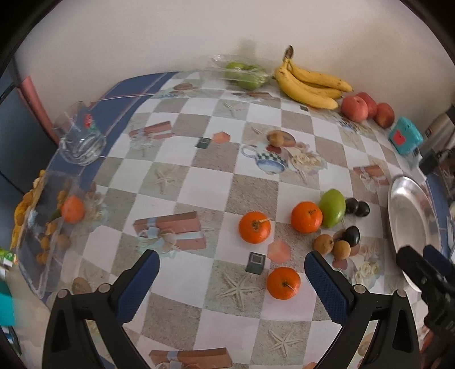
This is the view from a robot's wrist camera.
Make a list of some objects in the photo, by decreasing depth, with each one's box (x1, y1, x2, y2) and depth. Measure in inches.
green apple: [225, 61, 248, 81], 13.1 in
yellow banana bunch: [275, 46, 352, 109], 13.0 in
green apple: [237, 66, 268, 90], 12.4 in
clear plastic container: [200, 54, 276, 90], 12.3 in
red peach: [341, 96, 369, 123], 11.6 in
brown round fruit: [313, 234, 334, 256], 7.1 in
brown round fruit: [332, 240, 351, 261], 7.1 in

